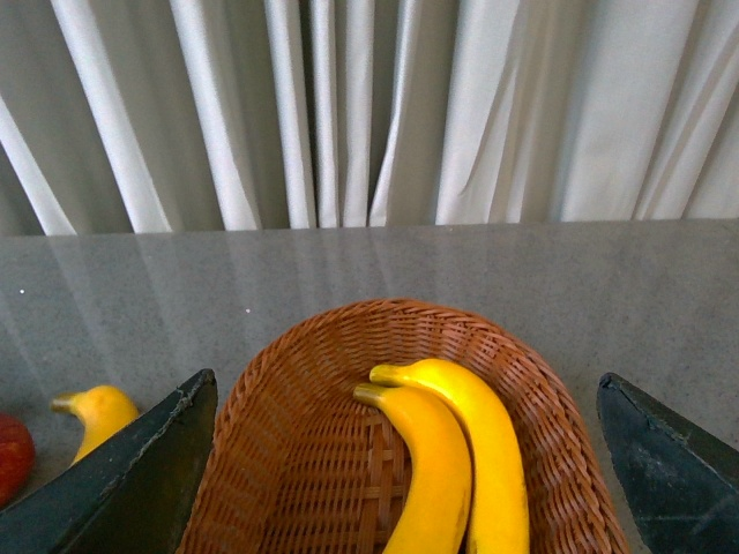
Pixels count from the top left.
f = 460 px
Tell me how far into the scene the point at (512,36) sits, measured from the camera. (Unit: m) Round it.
Somewhere near 0.51 meters.

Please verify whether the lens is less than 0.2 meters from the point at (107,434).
no

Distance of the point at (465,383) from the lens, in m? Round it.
It's 0.34 meters away.

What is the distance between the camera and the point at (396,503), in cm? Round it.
It's about 31 centimeters away.

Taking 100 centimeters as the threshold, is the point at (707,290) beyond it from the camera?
no

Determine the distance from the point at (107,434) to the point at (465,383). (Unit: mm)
Estimated: 263 millimeters.

